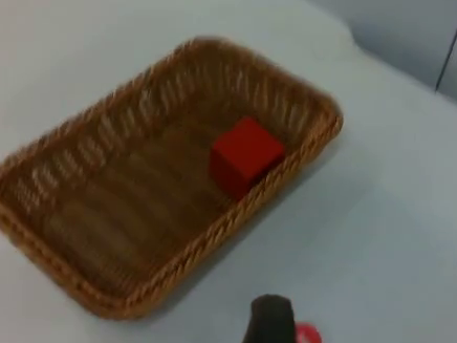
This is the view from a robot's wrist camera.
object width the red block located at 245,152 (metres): 0.068
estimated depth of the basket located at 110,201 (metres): 0.598
